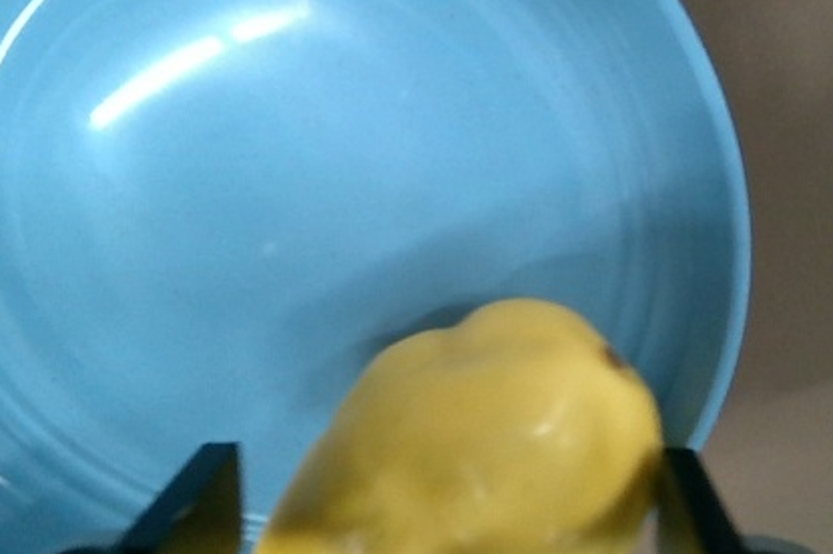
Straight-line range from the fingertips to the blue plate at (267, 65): 9 centimetres.
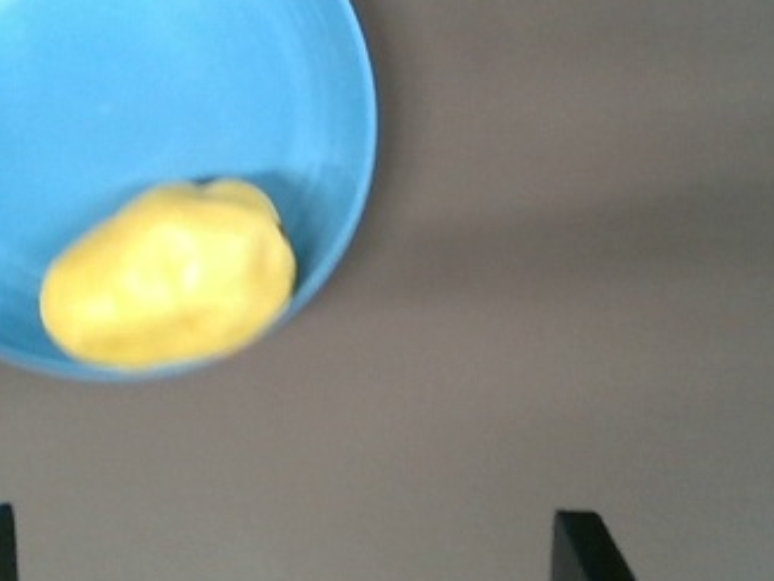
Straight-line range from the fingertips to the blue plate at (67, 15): 22 centimetres.
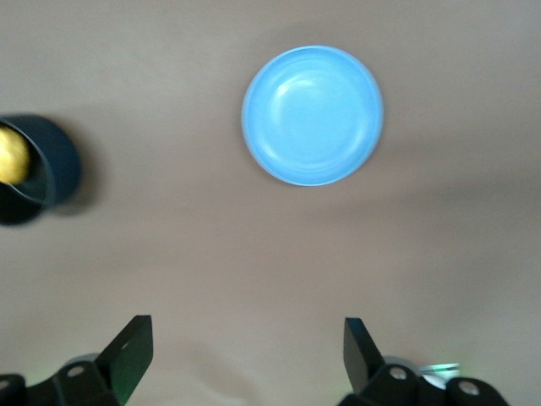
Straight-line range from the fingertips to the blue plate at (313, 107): 39 centimetres.
